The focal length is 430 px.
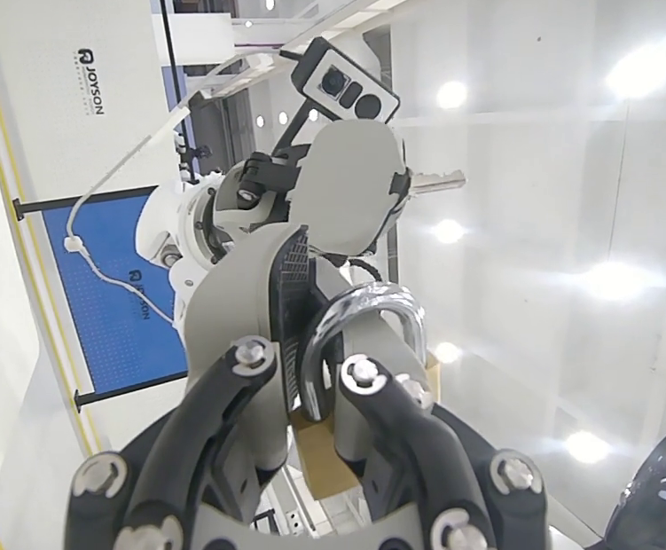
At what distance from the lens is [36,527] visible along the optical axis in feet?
6.586

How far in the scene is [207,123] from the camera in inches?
286.94

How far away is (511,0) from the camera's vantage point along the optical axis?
4.635m

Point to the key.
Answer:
[435, 179]

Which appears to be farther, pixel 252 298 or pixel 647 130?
pixel 647 130

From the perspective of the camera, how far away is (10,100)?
243.8 centimetres

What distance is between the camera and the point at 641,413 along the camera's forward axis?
4742 millimetres

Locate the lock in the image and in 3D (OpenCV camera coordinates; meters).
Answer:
(365, 319), at (0.009, 0.012, 0.114)

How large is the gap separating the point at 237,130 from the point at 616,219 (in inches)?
232.62

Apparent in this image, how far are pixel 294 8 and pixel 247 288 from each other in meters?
7.791

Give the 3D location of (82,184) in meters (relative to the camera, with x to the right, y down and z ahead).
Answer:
(-1.655, -0.601, 2.703)

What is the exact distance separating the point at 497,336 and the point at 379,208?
20.109 ft

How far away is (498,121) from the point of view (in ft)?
16.789

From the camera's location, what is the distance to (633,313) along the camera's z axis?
4.614 meters

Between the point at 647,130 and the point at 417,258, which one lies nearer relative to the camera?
the point at 647,130

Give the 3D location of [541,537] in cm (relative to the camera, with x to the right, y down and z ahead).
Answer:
(3.3, 4.2, 6.7)

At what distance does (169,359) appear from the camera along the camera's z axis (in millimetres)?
3379

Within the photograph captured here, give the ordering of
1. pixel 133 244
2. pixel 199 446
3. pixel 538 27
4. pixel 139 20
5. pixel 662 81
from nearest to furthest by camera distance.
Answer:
pixel 199 446
pixel 139 20
pixel 133 244
pixel 662 81
pixel 538 27

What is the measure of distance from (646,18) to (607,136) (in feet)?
3.699
